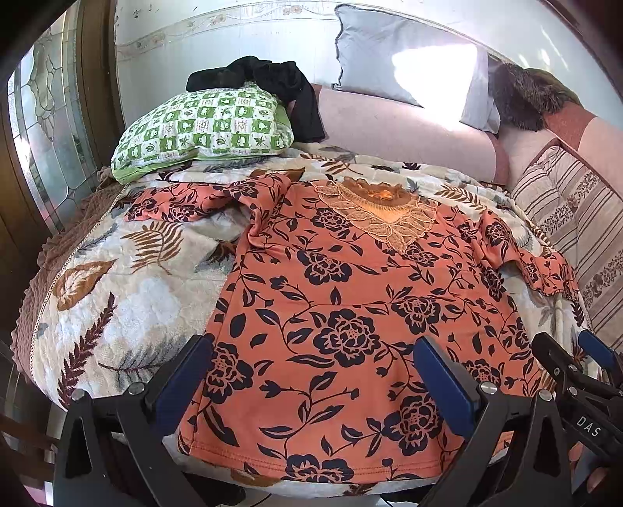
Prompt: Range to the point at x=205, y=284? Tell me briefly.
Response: Depth: 31.1 cm.

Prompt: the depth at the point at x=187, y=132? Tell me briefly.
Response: It's roughly 45.0 cm from the lens.

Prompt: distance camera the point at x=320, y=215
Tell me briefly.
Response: 43.5 cm or so.

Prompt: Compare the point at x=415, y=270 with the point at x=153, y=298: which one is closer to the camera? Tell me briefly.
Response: the point at x=153, y=298

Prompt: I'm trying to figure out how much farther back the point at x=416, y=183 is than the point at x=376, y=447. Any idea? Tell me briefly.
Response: It's 38.0 cm deeper.

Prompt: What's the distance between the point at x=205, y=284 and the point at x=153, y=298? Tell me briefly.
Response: My estimate is 8.1 cm.

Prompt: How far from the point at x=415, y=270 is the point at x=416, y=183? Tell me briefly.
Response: My estimate is 34.0 cm.

